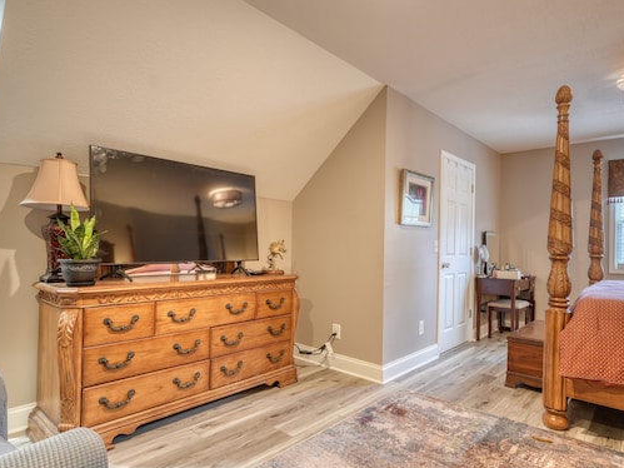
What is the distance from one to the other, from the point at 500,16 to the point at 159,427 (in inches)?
121

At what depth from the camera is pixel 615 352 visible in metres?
2.00

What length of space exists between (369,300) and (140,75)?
2190 mm

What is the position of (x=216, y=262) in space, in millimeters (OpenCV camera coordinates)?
(-708, 215, 2857)

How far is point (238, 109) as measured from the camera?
2.68 meters

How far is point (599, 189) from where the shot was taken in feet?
11.7

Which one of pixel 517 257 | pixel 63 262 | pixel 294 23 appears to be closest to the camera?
pixel 63 262

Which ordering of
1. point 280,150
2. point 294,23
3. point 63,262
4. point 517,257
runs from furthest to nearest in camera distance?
point 517,257 → point 280,150 → point 294,23 → point 63,262

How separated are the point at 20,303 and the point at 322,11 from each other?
238 cm

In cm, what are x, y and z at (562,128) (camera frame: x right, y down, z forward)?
(154, -65, 229)

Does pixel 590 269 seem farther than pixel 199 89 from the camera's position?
Yes

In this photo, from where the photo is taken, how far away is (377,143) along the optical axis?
306cm

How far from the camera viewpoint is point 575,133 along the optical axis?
412cm

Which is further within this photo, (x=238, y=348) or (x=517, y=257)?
(x=517, y=257)

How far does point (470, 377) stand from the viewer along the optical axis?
121 inches

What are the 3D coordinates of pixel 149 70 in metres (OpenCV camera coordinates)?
(-0.92, -0.92, 2.21)

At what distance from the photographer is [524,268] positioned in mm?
4839

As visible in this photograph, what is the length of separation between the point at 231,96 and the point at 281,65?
39 cm

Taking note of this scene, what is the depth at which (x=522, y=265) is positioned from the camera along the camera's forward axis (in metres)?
4.86

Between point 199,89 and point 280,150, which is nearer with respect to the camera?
point 199,89

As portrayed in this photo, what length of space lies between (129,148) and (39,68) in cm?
64

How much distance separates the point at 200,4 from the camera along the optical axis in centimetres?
204

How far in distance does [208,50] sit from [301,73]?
25.8 inches
